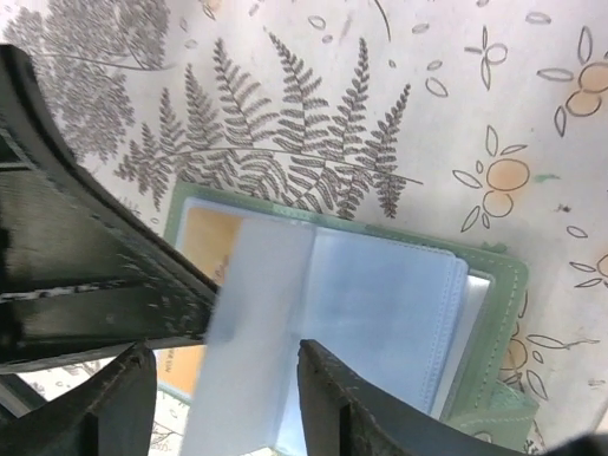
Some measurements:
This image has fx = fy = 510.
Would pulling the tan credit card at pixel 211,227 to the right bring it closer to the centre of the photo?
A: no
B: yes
B
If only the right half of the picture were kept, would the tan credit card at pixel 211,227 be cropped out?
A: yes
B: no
A
